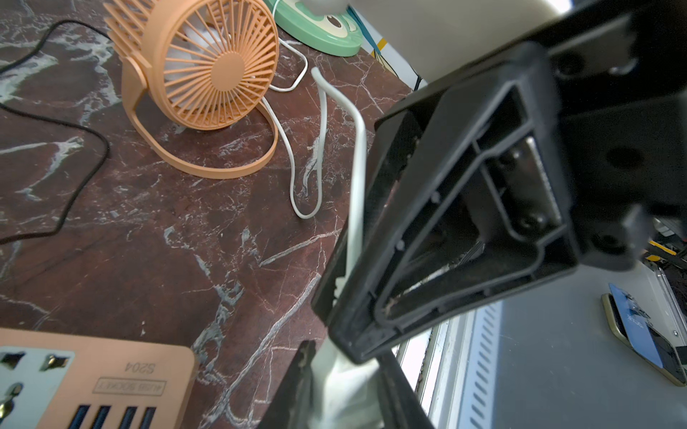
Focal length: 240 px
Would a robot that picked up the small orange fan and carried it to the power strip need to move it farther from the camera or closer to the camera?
Closer.
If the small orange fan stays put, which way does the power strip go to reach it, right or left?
Right.
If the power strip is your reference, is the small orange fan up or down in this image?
Up.
